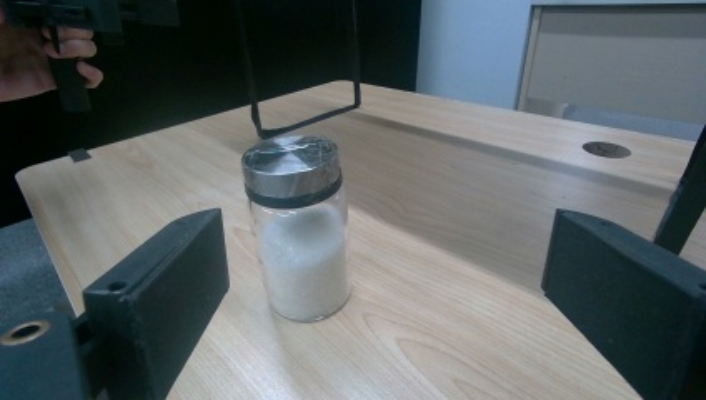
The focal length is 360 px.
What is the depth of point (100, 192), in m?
0.439
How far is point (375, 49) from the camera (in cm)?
135.3
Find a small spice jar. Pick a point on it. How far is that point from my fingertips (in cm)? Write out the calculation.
Where the fingertips would meet: at (381, 221), depth ~ 11.2 cm
Small spice jar: at (290, 164), depth ~ 20.7 cm
Ahead = object depth - fingertip depth = 20.7 - 11.2 = 9.5 cm
Right of the fingertips ~ -4.4 cm
Down from the fingertips ~ -2.7 cm
Straight-line distance = sqrt(ahead**2 + right**2 + down**2) = sqrt(9.5**2 + (-4.4)**2 + (-2.7)**2) = 10.8 cm
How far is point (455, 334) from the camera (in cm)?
24.0
